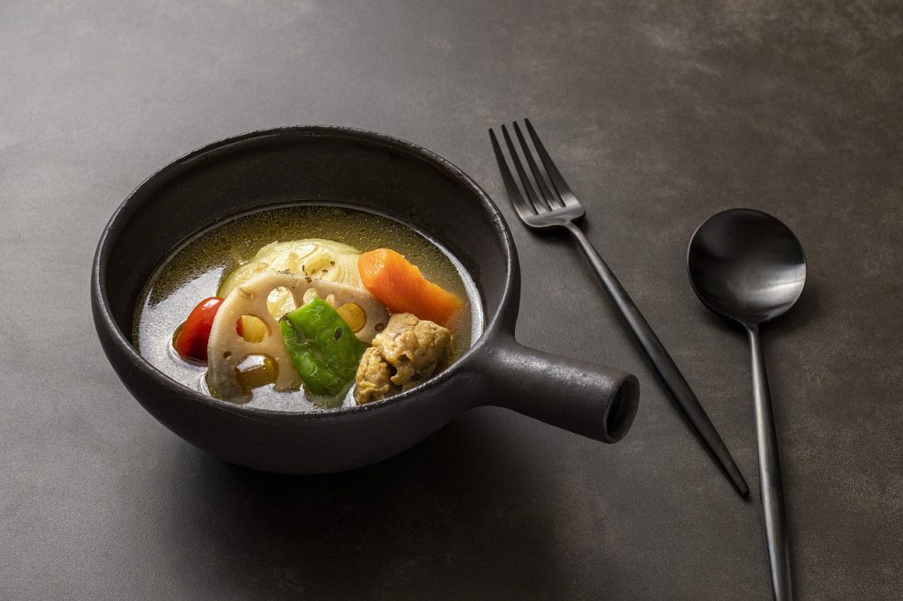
- I'm trying to tell which is farther from the camera, the sliced carrot or the black fork.
- the black fork
- Do you know how wide the spoon bowl at column 746, row 265 is?
- 4.1 centimeters
